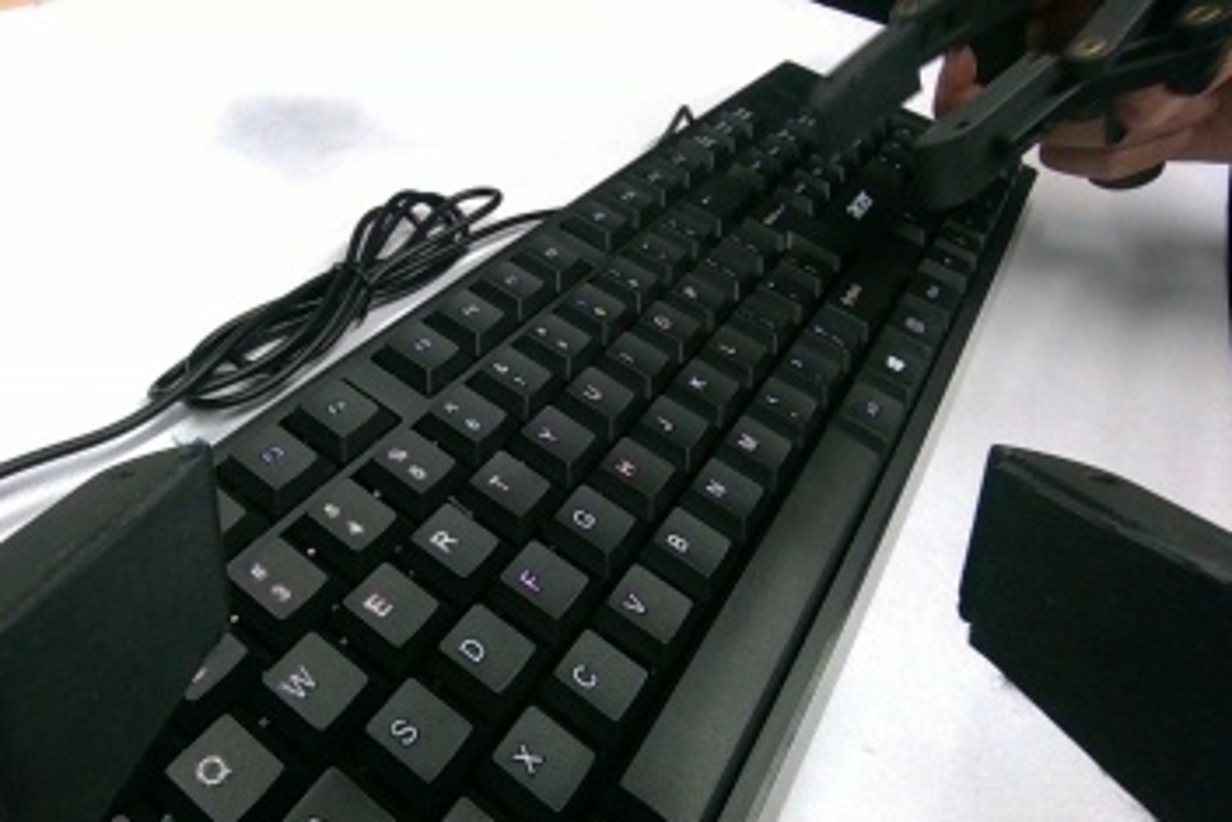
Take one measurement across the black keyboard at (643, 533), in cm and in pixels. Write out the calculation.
Actual size ≈ 13.1 cm
Edge pixels: (305, 387), (841, 619)
Size in pixels = √((841 - 305)² + (619 - 387)²) = 584 px
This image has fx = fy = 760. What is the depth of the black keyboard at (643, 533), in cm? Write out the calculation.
Distance from the camera = focal length × actual size / size in pixels = 760 × 13.1 / 584 = 17.0 cm
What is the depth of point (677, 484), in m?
0.178
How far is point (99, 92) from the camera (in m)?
0.296
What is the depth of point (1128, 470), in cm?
22.9
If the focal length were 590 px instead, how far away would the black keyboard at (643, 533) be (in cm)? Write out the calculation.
Distance from the camera = focal length × actual size / size in pixels = 590 × 13.1 / 584 = 13.2 cm
